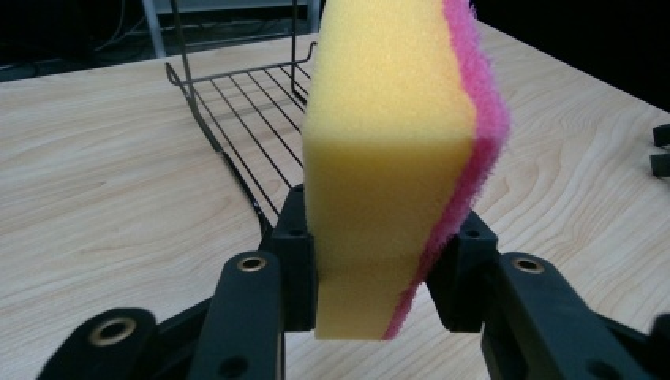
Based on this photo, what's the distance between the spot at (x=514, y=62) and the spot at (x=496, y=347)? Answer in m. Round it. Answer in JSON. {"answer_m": 0.54}
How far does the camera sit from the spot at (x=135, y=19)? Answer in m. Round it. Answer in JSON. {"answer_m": 1.64}
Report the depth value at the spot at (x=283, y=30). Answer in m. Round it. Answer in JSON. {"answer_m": 1.97}
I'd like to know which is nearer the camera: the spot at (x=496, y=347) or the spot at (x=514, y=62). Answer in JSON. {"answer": "spot at (x=496, y=347)"}
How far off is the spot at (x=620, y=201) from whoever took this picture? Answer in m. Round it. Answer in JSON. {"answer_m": 0.32}
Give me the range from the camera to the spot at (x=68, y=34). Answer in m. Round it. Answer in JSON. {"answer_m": 1.20}
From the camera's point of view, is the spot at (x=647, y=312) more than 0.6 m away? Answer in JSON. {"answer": false}
